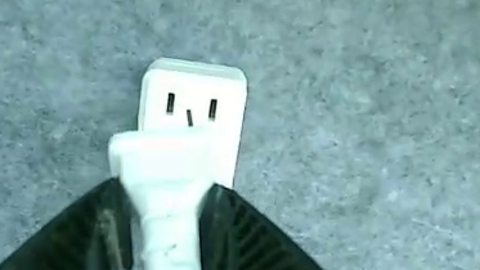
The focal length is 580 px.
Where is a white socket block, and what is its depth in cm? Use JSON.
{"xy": [194, 95], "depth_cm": 16.3}
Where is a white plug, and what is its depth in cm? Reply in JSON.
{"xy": [165, 185], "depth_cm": 12.5}
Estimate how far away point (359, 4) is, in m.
0.18
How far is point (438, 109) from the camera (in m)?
0.18
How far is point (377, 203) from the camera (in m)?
0.19
